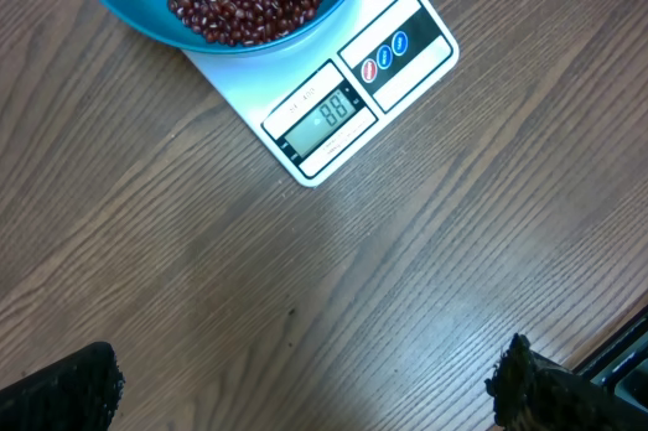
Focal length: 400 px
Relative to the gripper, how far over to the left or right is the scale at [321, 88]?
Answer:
right by 0.004 metres
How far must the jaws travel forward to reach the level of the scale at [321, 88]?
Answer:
approximately 0.226 metres
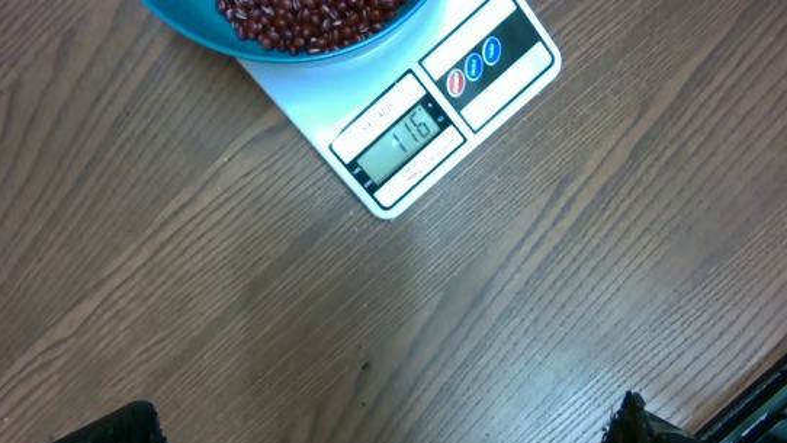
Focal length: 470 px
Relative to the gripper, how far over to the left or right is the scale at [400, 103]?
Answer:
right by 0.004 metres
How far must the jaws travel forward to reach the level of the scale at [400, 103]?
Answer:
approximately 0.225 metres
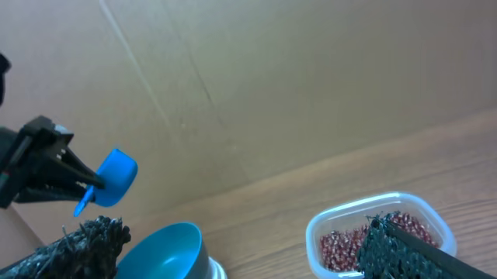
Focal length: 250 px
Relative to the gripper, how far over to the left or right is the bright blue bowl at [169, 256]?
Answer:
left by 0.142 metres
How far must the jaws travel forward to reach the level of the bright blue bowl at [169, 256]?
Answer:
approximately 0.255 metres
